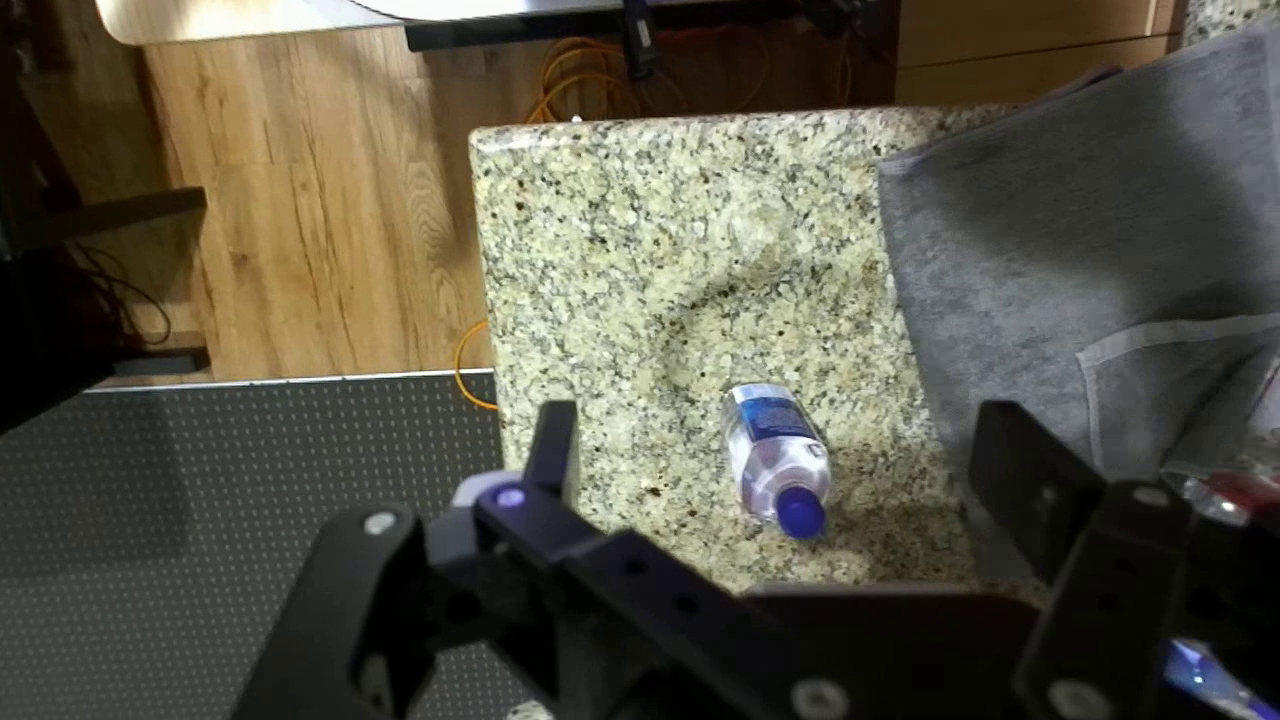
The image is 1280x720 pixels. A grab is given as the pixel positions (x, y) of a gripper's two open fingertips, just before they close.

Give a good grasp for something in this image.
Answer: [[746, 526], [846, 478]]

